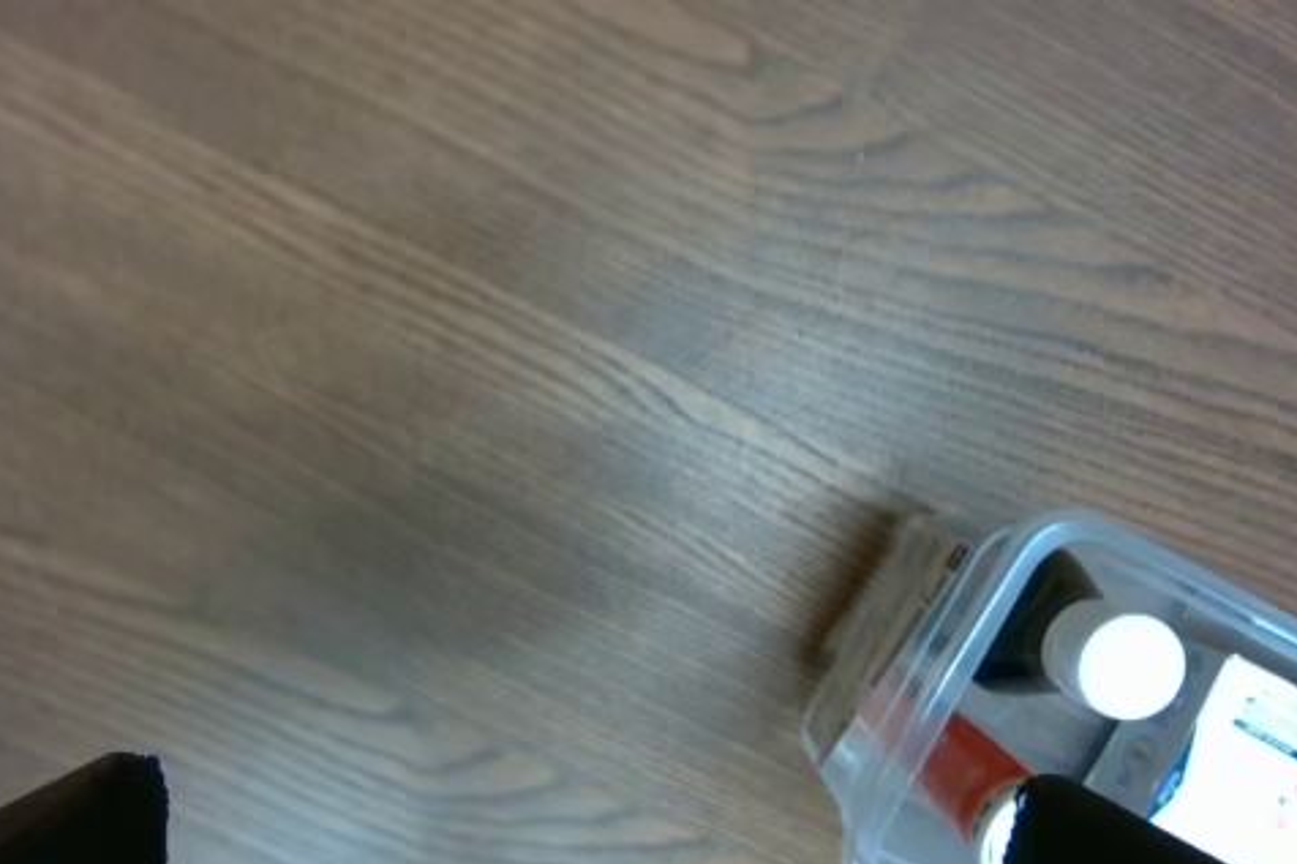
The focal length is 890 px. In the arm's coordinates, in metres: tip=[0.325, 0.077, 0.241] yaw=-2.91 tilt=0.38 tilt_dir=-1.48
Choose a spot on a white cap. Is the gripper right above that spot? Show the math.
White cap: at (1110, 650)
Spot straight below the gripper: (548, 526)
Offset right in the picture ~ 0.150 m
Offset up in the picture ~ -0.019 m
Picture right, in the arm's axes = (cos(yaw), sin(yaw)) = (cos(-2.91), sin(-2.91)) = (-0.973, -0.230)
Picture up, in the arm's axes = (-sin(yaw), cos(yaw)) = (0.230, -0.973)
Move = offset right * picture right + offset up * picture up = 0.150 * (-0.973, -0.230) + (-0.019) * (0.230, -0.973) = (-0.150, -0.016) m
Target = tip + move = (0.325, 0.077) + (-0.150, -0.016) = (0.175, 0.061) m
Distance to move = sqrt((-0.150)**2 + (-0.016)**2) = 0.151 m
Lined up (within 0.02 m)? 0.151 >= 0.02, so no
